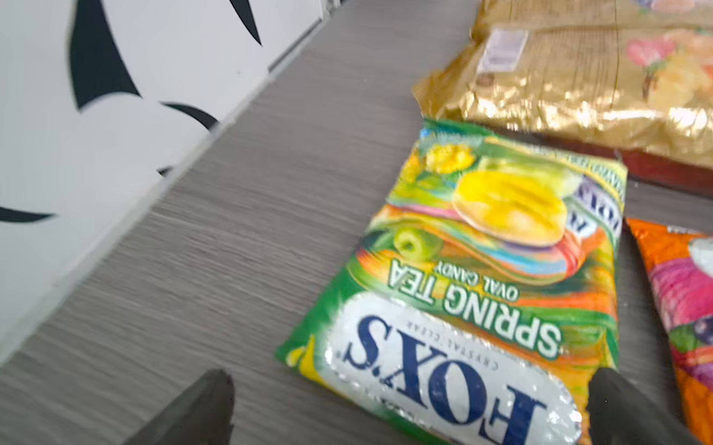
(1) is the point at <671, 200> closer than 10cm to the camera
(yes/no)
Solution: no
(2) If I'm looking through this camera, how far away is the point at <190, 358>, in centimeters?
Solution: 19
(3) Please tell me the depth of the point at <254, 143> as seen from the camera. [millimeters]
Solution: 275
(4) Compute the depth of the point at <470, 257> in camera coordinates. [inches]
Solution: 6
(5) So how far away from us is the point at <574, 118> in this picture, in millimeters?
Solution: 189
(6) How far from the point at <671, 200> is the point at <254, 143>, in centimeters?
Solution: 28
